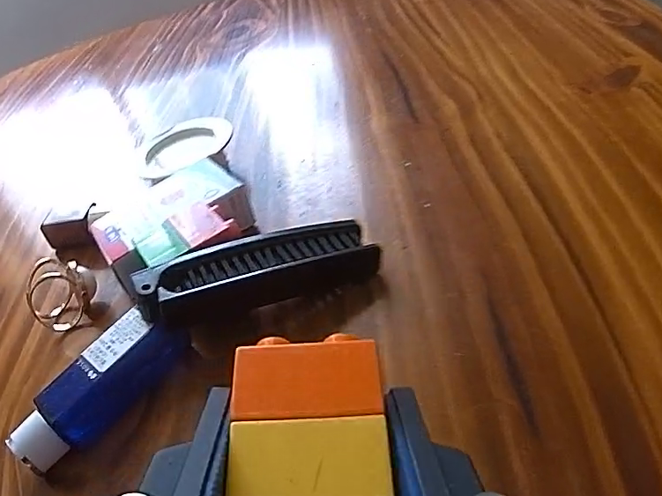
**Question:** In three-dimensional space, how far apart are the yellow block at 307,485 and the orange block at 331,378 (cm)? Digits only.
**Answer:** 2.4

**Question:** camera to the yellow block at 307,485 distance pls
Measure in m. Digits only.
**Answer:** 0.096

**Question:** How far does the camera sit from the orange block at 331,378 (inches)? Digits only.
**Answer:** 4.4

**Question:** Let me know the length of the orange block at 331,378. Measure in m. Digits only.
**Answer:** 0.031

